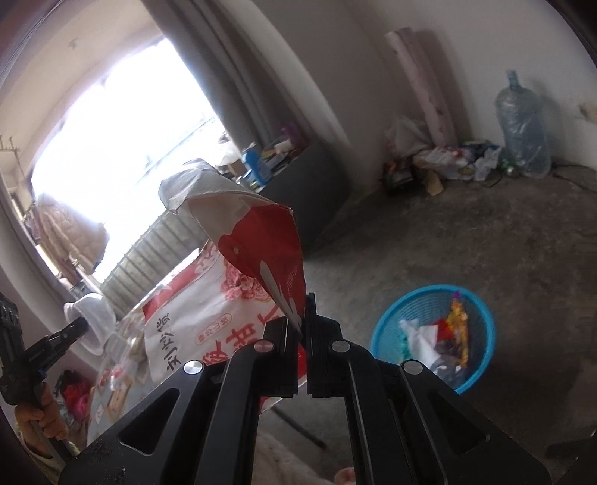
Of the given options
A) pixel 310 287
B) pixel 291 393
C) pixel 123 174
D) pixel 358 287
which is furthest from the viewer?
pixel 123 174

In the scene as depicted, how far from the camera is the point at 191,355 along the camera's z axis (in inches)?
5.48

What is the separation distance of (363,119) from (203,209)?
1.295m

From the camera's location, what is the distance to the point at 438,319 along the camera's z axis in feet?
1.526

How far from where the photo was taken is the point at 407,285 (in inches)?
28.32

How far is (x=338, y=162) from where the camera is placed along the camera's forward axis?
1.328 meters

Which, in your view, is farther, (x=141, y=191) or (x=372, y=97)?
(x=141, y=191)

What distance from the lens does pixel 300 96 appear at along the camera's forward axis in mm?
1126

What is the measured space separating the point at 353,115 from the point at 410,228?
68.7cm

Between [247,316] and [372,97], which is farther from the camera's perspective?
[372,97]

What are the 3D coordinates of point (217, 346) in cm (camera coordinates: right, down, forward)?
(-6.2, 6.9, 14.0)

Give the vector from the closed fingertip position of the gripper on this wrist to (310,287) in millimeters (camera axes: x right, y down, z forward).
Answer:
(20, 142, 856)

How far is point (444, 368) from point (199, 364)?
1.356 ft

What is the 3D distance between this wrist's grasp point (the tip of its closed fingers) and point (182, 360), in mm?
106

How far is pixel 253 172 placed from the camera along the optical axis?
100.2 cm

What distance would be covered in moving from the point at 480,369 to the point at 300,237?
103.3cm

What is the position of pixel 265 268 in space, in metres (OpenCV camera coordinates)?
(-0.016, 0.009, 0.088)

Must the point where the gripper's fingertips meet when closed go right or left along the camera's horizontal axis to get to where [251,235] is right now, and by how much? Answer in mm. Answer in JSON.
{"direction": "left", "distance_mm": 22}

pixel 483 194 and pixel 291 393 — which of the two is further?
pixel 483 194

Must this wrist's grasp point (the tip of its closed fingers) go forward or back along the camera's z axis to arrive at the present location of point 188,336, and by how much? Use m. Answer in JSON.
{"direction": "forward", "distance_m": 0.022}

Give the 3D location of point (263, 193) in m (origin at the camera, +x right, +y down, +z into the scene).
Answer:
(-0.191, -0.236, 1.012)

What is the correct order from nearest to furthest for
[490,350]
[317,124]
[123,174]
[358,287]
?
[490,350], [358,287], [317,124], [123,174]

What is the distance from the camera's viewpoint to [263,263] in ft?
0.289

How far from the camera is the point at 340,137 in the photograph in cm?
115.8

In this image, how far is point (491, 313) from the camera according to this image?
1.546ft

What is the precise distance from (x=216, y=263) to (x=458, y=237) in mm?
833

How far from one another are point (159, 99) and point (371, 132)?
2.226 meters
